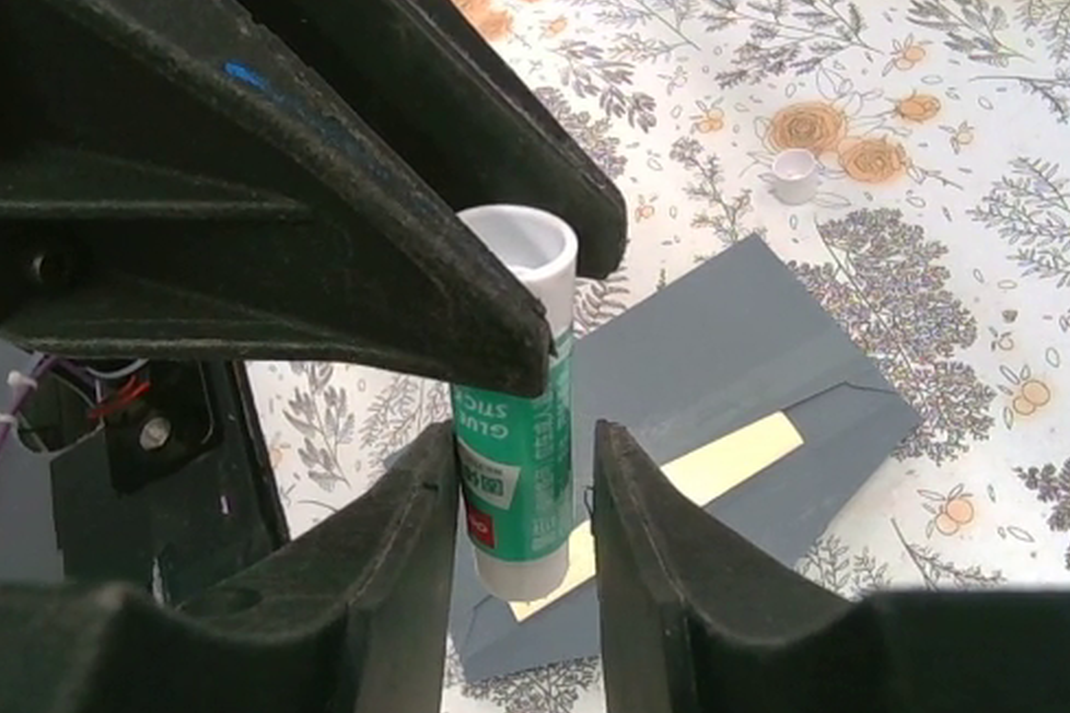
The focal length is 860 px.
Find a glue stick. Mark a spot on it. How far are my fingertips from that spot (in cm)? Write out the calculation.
Where the fingertips would meet: at (526, 441), depth: about 14.9 cm
Glue stick: at (517, 421), depth: about 12.6 cm
Ahead = object depth - fingertip depth = 12.6 - 14.9 = -2.3 cm
Right of the fingertips: about -0.1 cm
Down from the fingertips: about -0.6 cm
Total distance = sqrt(ahead^2 + right^2 + down^2) = sqrt((-2.3)^2 + (-0.1)^2 + (-0.6)^2) = 2.4 cm
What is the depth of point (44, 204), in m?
0.106
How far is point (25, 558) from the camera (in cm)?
48.5
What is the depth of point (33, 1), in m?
0.097
